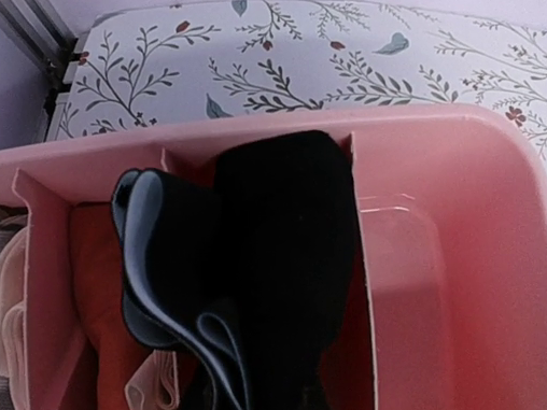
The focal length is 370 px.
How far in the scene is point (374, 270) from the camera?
173 mm

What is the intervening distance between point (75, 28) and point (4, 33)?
5.9 cm

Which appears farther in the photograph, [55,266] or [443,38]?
[443,38]

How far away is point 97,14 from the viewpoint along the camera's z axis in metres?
0.231

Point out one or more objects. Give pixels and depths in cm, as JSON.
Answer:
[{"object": "divider", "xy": [367, 296], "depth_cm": 10.9}, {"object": "black underwear", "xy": [268, 258], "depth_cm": 9.2}]

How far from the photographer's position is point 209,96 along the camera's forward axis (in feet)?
0.673

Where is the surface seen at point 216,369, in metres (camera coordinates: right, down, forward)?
(-0.011, 0.035, 0.071)

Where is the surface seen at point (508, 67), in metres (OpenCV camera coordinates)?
(0.164, -0.092, 0.206)

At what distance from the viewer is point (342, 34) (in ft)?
0.706

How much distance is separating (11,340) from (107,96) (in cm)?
15.7

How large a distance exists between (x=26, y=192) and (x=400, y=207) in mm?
169

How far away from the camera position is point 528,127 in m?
0.193

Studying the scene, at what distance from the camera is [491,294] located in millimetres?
131

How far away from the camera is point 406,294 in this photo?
0.170 metres

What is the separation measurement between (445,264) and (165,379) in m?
0.139

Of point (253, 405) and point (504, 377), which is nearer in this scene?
point (253, 405)

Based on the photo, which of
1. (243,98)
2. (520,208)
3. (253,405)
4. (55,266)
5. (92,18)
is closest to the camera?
(253,405)

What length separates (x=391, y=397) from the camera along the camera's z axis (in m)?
0.157
